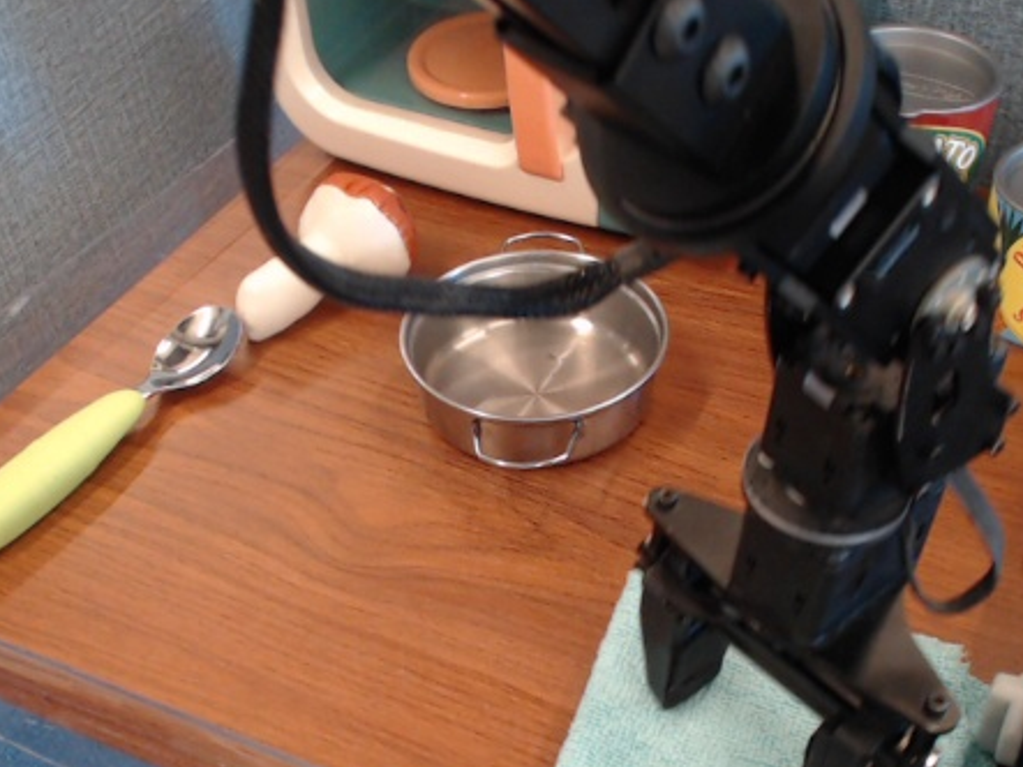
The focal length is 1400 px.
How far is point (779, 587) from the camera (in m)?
0.35
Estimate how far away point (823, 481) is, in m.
0.31
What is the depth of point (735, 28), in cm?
18.7
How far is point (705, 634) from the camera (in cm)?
40.4
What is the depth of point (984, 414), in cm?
30.6
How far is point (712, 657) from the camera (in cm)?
41.9
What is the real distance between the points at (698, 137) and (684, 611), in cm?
20.5
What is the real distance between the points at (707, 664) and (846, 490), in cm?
12.1
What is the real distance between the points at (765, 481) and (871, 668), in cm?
5.9
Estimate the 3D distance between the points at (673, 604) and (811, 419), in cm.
8.9
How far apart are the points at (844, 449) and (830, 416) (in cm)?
0.8
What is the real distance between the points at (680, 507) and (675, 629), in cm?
3.4
